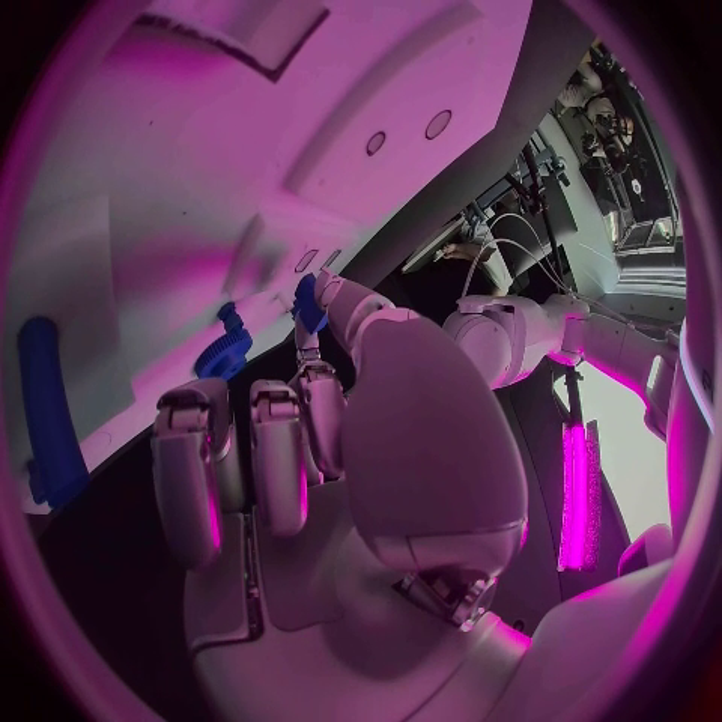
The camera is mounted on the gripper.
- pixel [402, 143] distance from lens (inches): 3.5
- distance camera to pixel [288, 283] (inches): 6.0
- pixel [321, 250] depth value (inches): 5.8
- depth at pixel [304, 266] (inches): 5.9
